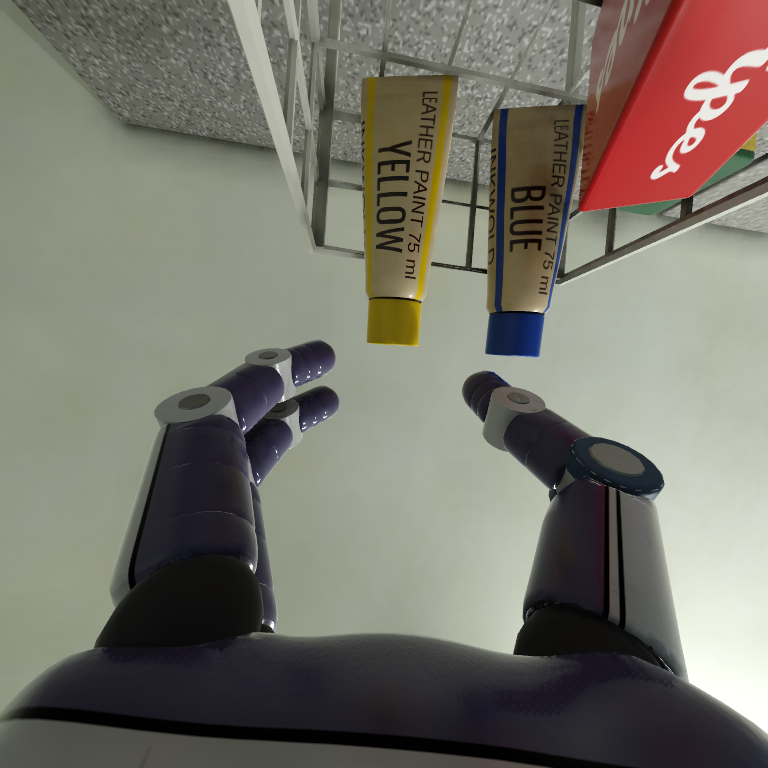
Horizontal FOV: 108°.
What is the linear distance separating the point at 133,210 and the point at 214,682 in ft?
1.517

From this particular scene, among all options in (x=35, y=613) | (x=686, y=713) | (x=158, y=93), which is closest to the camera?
(x=686, y=713)

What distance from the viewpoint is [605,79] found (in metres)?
0.088

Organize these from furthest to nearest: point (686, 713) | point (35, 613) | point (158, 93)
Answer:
point (35, 613)
point (158, 93)
point (686, 713)

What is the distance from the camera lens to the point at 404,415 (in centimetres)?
36.4

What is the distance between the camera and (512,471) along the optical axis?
0.385 meters

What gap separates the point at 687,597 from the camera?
0.425 m

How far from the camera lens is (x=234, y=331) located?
1.103 feet

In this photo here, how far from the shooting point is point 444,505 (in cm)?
37.4

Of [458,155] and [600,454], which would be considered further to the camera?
[458,155]

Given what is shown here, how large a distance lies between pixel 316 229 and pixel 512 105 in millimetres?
266

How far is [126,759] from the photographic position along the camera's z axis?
0.021 m

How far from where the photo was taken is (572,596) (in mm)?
46

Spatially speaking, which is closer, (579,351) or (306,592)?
(306,592)

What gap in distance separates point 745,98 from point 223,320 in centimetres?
38.9

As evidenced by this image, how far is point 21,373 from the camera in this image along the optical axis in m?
0.310

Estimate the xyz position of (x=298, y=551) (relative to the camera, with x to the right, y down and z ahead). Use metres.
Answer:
(-0.109, 0.213, 0.352)

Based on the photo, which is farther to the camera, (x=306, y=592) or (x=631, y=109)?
(x=306, y=592)

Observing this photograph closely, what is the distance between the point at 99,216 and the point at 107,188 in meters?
0.033

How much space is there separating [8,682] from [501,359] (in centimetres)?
70.2

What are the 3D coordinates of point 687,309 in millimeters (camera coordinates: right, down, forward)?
(455, -112, 413)

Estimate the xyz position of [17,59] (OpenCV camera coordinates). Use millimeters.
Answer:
(-402, -356, 303)

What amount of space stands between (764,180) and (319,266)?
33.9 centimetres
